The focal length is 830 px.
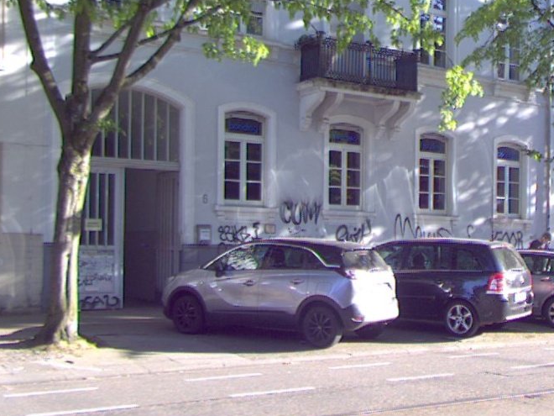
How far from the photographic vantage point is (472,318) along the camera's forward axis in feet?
45.4

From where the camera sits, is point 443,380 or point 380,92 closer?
point 443,380

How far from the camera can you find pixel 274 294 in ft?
42.6

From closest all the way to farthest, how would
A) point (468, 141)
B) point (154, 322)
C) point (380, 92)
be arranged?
point (154, 322) → point (380, 92) → point (468, 141)

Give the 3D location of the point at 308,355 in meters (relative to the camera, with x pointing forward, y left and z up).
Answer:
(11.73, -0.47, -2.02)

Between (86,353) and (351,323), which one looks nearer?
(86,353)

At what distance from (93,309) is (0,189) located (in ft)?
9.06

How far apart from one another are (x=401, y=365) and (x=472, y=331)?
3.89 metres

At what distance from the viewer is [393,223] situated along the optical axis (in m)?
20.5

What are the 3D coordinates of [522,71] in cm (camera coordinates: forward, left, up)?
(2273, -695, 373)

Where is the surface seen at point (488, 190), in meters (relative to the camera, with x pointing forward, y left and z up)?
(21.96, -5.77, 0.48)

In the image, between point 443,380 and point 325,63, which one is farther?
point 325,63

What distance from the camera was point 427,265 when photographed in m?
14.3

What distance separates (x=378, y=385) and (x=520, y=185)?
15161 mm

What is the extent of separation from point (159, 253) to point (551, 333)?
8901mm

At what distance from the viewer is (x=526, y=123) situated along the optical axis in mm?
22718

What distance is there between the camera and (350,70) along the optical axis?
2028 centimetres

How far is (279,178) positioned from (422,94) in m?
4.68

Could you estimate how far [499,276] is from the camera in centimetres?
1366

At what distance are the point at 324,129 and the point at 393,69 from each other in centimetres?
236

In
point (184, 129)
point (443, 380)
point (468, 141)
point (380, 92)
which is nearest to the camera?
point (443, 380)

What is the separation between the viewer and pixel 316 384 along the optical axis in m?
9.19

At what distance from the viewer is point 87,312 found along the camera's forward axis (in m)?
16.5
